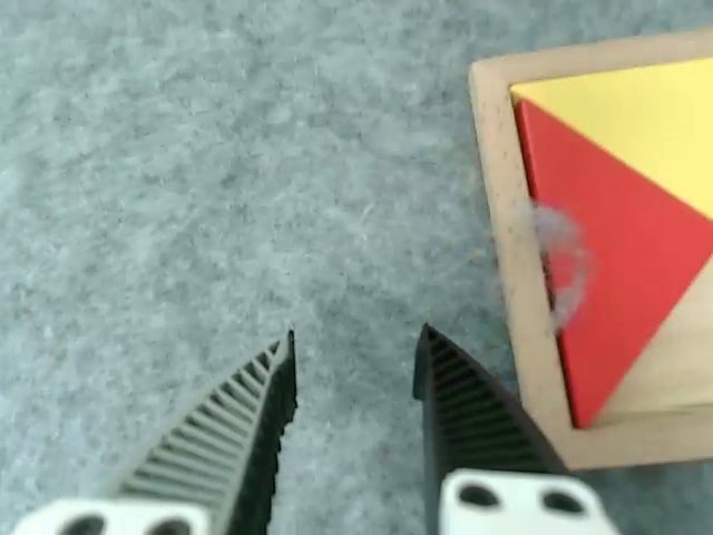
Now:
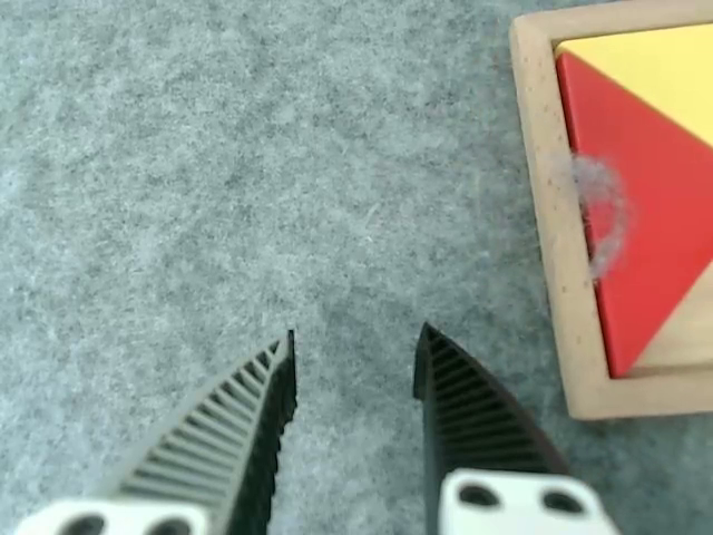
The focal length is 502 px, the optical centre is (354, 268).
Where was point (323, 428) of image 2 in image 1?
[319, 424]
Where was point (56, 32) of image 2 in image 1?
[51, 32]
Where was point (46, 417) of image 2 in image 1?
[43, 415]
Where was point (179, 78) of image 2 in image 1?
[175, 78]
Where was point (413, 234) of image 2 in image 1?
[408, 233]
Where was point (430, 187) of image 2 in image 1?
[425, 186]
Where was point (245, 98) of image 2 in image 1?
[241, 98]
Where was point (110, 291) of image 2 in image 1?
[107, 289]
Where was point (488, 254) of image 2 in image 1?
[483, 253]
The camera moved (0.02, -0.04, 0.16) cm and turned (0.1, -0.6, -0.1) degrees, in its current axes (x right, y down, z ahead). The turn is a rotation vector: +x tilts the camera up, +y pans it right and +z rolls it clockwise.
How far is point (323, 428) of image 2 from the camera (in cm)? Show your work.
In image 1: (319, 424)
Lens distortion: small
With the camera's turn undone = (319, 424) rotated by (-0.1, 0.6, 0.1) degrees = (324, 425)
Disparity in y = 425 − 428 = -3 px, too small to triangulate
Depth by eye ≈ 14.9 cm
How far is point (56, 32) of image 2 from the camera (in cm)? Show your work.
In image 1: (51, 32)
Lens distortion: small
With the camera's turn undone = (51, 32) rotated by (-0.1, 0.6, 0.1) degrees = (59, 34)
Disparity in x = 59 − 56 = 3 px, too small to triangulate
Depth by eye ≈ 18.3 cm
